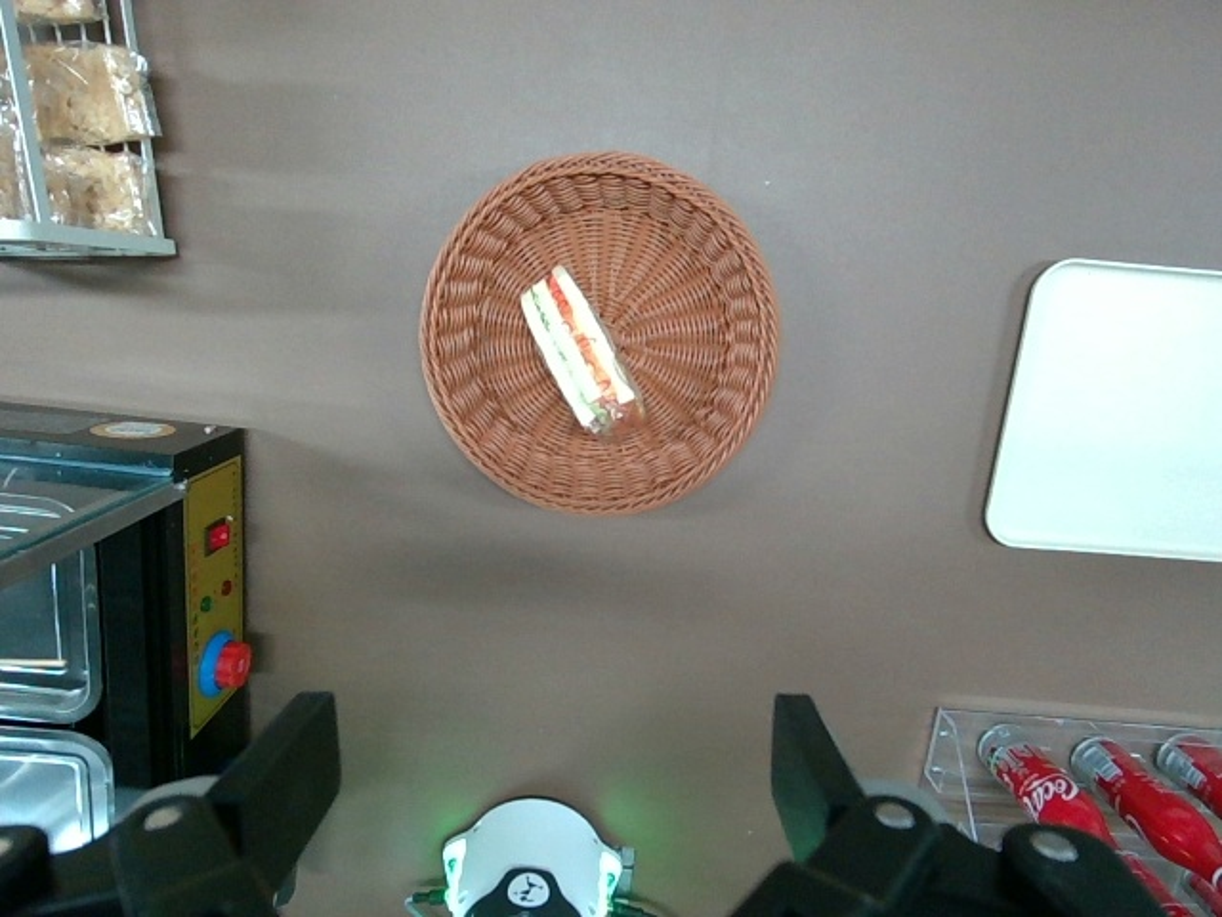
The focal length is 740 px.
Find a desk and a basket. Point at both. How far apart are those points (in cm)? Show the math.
Desk: at (877, 153), depth ≈ 62.4 cm
Basket: at (478, 411), depth ≈ 64.1 cm
Difference across the image ≈ 40.4 cm
Depth difference = 64.1 - 62.4 = 1.7 cm
Distance = √(difference across the image² + depth difference²) = √(40.4² + 1.7²) = 40.4 cm
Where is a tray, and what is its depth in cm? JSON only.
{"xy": [1117, 411], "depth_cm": 67.8}
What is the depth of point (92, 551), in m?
0.564
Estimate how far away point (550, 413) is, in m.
0.660
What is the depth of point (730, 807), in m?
0.774
